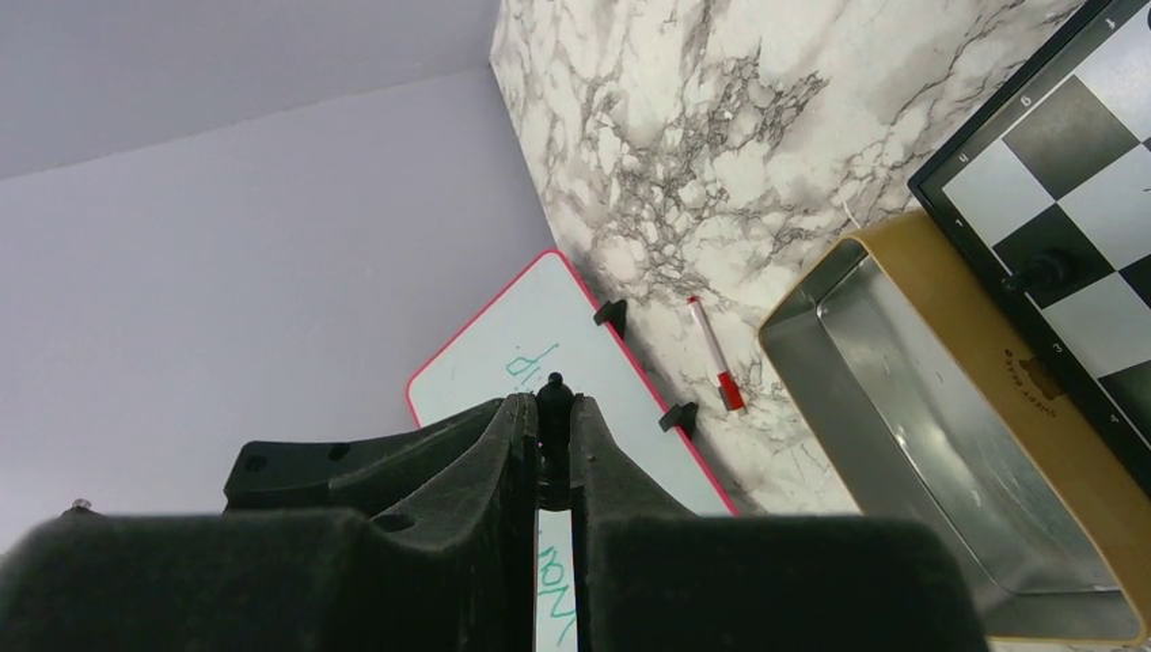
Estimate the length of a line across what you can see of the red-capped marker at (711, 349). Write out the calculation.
Real span ≈ 10.6 cm
Endpoints: (689, 297), (737, 410)
Apparent span = sqrt((737 - 689)^2 + (410 - 297)^2) = 123 px
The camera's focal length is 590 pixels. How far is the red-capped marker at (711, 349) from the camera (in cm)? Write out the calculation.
Depth = focal length * real span / apparent span = 590 * 10.6 / 123 = 50.8 cm
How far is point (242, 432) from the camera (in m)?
0.759
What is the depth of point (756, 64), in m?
0.359
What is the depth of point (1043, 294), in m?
0.233
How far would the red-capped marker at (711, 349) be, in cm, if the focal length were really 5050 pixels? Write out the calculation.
Depth = focal length * real span / apparent span = 5050 * 10.6 / 123 = 435.2 cm
